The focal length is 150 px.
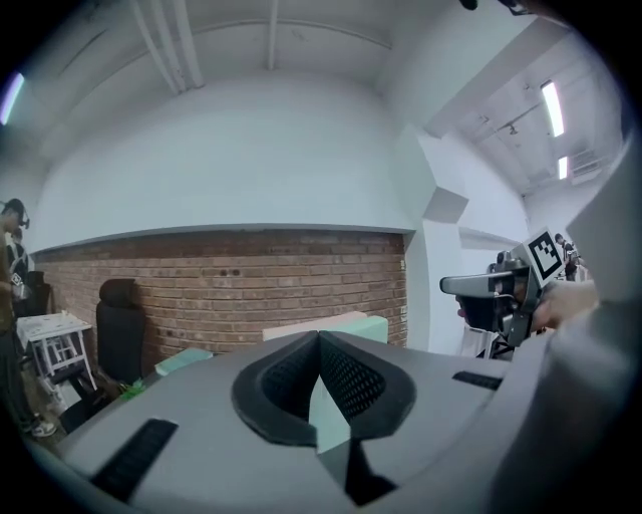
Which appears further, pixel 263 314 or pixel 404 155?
pixel 404 155

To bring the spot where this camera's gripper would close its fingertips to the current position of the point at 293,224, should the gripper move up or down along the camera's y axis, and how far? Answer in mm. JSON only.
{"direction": "up", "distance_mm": 215}

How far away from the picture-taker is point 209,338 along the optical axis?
678mm

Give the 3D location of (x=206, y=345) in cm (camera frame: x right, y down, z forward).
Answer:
(-62.3, 49.5, 66.7)

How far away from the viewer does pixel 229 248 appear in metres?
0.763

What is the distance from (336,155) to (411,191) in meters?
0.541

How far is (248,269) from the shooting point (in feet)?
2.535

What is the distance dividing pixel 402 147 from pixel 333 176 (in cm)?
62.7

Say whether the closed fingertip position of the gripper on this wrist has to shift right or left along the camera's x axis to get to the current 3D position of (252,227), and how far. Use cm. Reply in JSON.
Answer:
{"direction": "left", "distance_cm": 33.2}

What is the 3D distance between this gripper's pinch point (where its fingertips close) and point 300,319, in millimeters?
749

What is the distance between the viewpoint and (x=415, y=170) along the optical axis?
79.4 cm

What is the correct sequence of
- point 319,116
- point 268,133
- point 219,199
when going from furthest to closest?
point 319,116 → point 268,133 → point 219,199

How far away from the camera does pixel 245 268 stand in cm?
77.0

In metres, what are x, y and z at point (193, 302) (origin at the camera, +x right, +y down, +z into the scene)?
(-0.689, 0.249, 0.686)

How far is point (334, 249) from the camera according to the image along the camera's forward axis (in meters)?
0.881

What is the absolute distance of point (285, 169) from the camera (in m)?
0.727

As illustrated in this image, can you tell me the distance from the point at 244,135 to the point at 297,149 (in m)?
0.341

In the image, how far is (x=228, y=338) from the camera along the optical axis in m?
0.702

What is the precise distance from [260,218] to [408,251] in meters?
0.942

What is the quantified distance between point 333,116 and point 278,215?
88.2cm

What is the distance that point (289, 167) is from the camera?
733 millimetres

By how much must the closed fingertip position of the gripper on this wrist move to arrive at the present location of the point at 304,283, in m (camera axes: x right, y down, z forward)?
(-0.079, 0.089, 0.713)

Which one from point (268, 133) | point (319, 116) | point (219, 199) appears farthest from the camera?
point (319, 116)

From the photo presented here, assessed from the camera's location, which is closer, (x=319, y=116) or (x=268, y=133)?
(x=268, y=133)

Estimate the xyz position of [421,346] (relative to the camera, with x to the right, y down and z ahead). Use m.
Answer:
(0.671, 0.572, 0.777)

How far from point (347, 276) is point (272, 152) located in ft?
2.731

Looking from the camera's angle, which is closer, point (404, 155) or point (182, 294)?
point (182, 294)
